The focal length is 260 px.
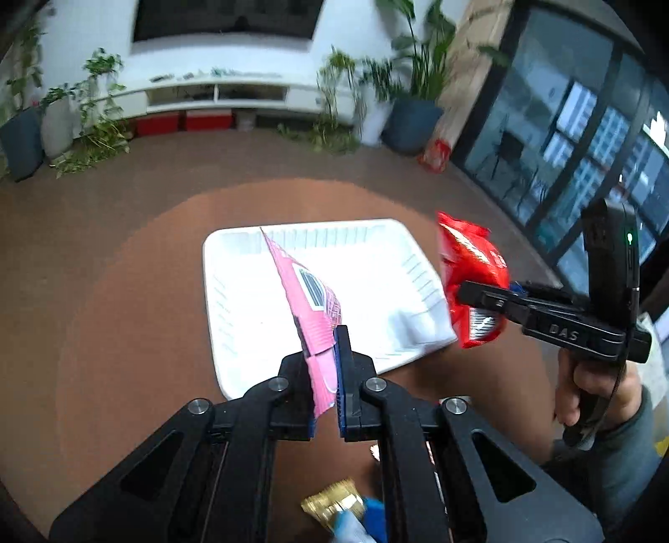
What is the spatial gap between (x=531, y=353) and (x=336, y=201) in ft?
1.542

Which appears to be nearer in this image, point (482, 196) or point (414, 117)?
point (414, 117)

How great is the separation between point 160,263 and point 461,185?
2.794 metres

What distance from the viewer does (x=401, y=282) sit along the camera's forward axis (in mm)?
376

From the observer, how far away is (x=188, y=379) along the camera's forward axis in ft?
0.716

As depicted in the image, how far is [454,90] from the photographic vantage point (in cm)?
194.9

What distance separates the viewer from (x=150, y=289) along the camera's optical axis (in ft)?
0.877

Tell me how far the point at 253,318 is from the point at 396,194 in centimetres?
167.1

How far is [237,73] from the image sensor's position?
1.499 m

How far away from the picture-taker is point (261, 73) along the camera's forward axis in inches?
62.50

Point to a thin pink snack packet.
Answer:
(307, 299)

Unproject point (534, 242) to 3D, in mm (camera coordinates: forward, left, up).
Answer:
(2052, -2184, 327)

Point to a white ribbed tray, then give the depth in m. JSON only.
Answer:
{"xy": [385, 267], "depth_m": 0.385}

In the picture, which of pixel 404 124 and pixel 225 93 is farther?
pixel 404 124

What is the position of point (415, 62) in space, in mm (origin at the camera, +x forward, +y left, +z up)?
(1722, -845, 2001)

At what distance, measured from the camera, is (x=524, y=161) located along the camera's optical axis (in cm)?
198.3

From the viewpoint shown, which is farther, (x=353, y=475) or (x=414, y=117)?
(x=414, y=117)

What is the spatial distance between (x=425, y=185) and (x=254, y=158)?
1.398 m

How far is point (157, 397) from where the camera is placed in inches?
7.65
